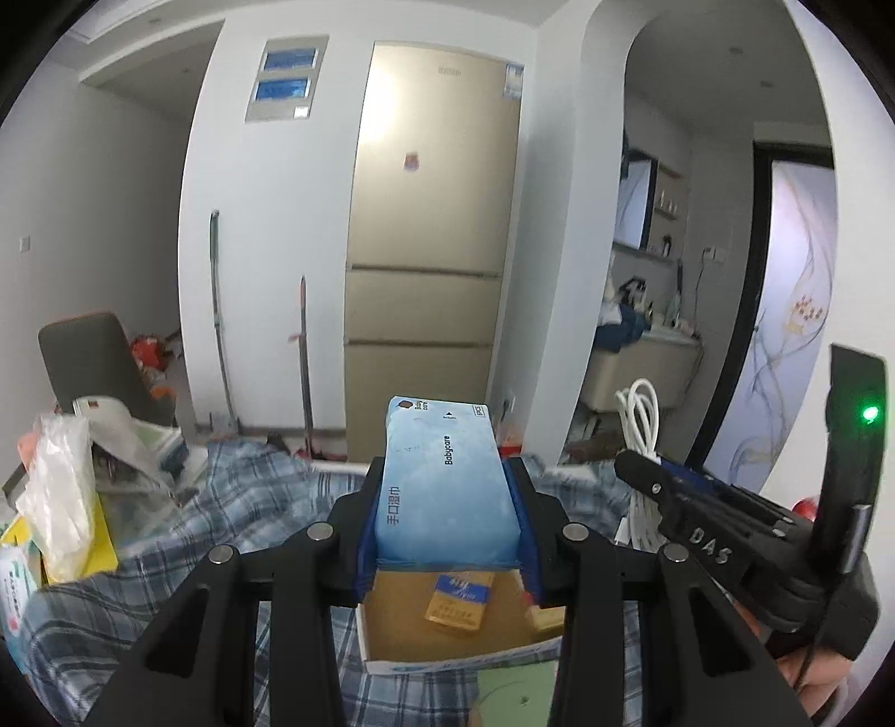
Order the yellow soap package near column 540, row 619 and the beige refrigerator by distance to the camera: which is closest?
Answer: The yellow soap package.
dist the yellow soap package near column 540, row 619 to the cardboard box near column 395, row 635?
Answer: 14 centimeters.
